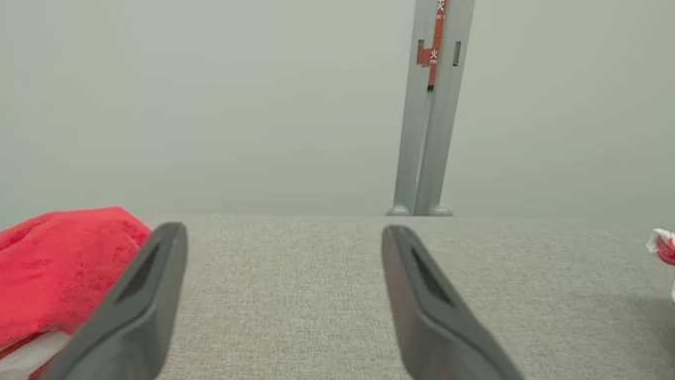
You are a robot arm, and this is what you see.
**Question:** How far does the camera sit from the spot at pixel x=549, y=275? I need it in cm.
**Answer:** 39.9cm.

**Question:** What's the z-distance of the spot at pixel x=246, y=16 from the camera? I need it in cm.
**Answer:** 68.1cm.

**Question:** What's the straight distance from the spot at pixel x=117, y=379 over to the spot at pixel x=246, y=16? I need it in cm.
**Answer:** 67.7cm.

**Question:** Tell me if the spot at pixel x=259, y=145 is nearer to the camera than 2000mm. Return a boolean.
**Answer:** True

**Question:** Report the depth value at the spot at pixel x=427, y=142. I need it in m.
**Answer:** 0.788m.

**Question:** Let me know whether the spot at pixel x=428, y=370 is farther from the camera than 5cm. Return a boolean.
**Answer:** True

